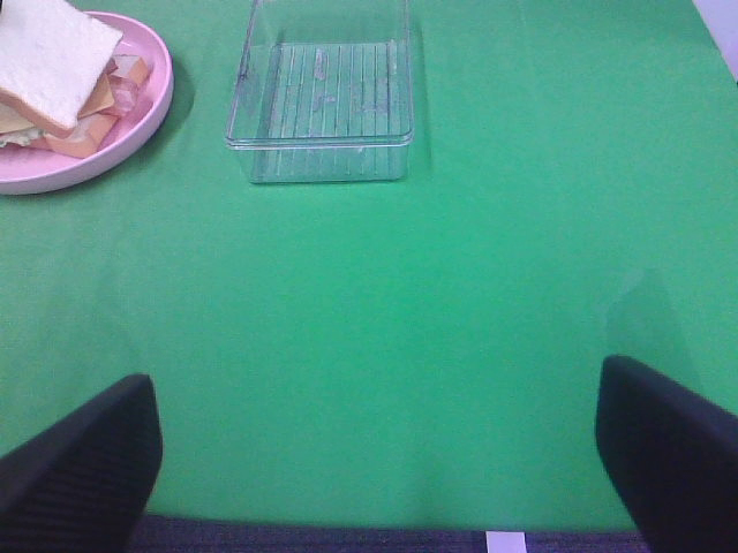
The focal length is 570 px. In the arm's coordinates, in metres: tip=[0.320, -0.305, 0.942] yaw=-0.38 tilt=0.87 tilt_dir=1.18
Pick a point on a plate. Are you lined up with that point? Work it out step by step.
Plate: at (29, 172)
Spot straight below the gripper: (355, 508)
Error right in the picture ≈ -0.250 m
Error up in the picture ≈ 0.244 m
Picture right, in the arm's axes = (cos(yaw), sin(yaw)) = (cos(-0.38), sin(-0.38)) = (0.929, -0.371)
Picture up, in the arm's axes = (-sin(yaw), cos(yaw)) = (0.371, 0.929)
Move = error right × picture right + error up × picture up = -0.250 × (0.929, -0.371) + 0.244 × (0.371, 0.929) = (-0.142, 0.319) m
New position = tip + move = (0.320, -0.305) + (-0.142, 0.319) = (0.178, 0.014) m
Distance to move = √((-0.142)² + 0.319²) = 0.349 m
Lined up (within 0.02 m)? 0.349 ≥ 0.02, so no
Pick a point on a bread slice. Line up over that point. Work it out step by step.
Bread slice: at (58, 48)
Spot straight below the gripper: (355, 508)
Error right in the picture ≈ -0.227 m
Error up in the picture ≈ 0.323 m
Picture right, in the arm's axes = (cos(yaw), sin(yaw)) = (cos(-0.38), sin(-0.38)) = (0.929, -0.371)
Picture up, in the arm's axes = (-sin(yaw), cos(yaw)) = (0.371, 0.929)
Move = error right × picture right + error up × picture up = -0.227 × (0.929, -0.371) + 0.323 × (0.371, 0.929) = (-0.091, 0.384) m
New position = tip + move = (0.320, -0.305) + (-0.091, 0.384) = (0.229, 0.079) m
Distance to move = √((-0.091)² + 0.384²) = 0.395 m
Lined up before moving (within 0.02 m)? 0.395 ≥ 0.02, so no
